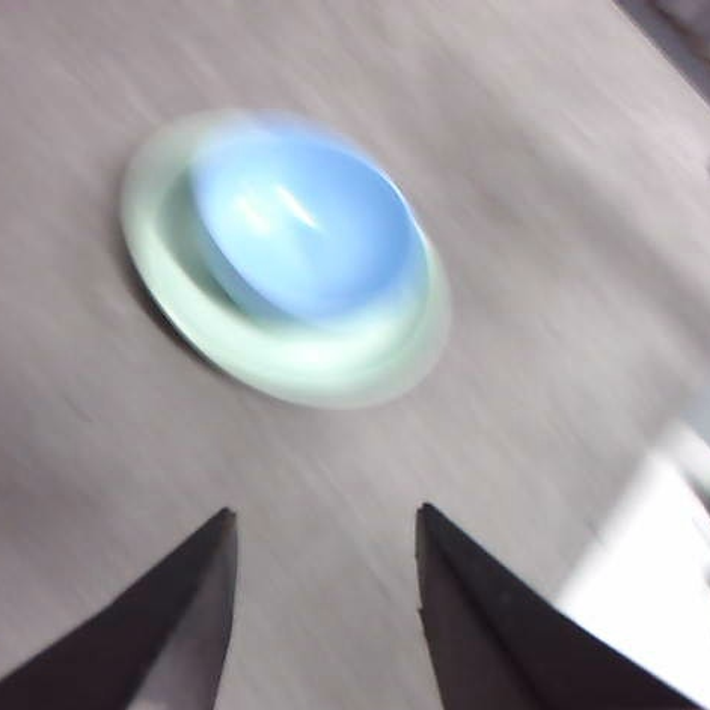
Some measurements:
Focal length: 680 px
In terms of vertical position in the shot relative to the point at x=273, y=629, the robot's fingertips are further up.
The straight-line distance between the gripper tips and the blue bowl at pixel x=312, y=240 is 347 millimeters.
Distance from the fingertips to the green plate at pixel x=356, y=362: 308 millimeters.
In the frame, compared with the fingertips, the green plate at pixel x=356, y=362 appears higher.
